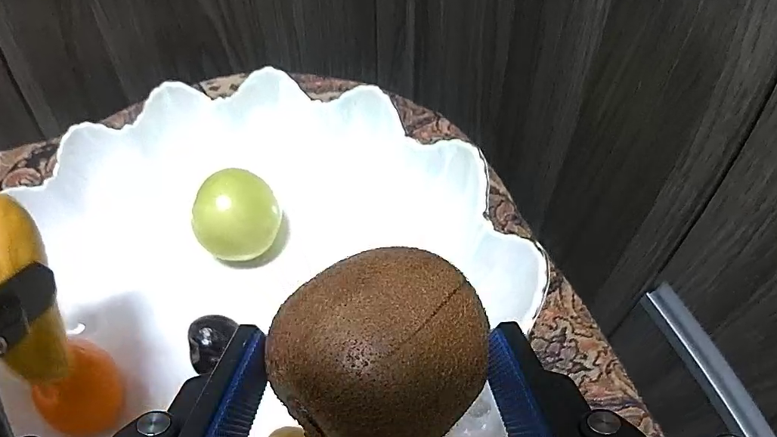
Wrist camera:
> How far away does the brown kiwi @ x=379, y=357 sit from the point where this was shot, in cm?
Approximately 9.8 cm.
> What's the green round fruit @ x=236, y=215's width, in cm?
Just about 4.7 cm.
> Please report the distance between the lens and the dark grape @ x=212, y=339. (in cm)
Looks like 19.3 cm.
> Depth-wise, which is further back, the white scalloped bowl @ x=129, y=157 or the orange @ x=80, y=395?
The white scalloped bowl is deeper.
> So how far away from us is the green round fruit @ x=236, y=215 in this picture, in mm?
I'd estimate 220 mm.
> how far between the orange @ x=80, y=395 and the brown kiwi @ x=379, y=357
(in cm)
Close to 15.5 cm.
